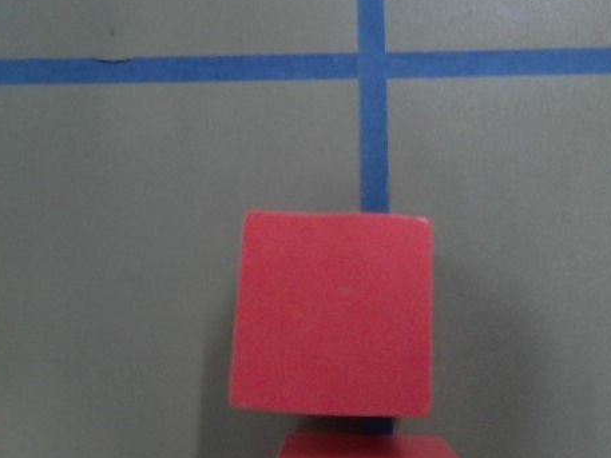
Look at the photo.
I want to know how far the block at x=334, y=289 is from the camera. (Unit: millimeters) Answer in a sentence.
The block at x=334, y=289 appears at a camera distance of 160 mm.
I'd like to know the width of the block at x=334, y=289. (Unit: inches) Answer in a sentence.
The width across the block at x=334, y=289 works out to 2.0 in.
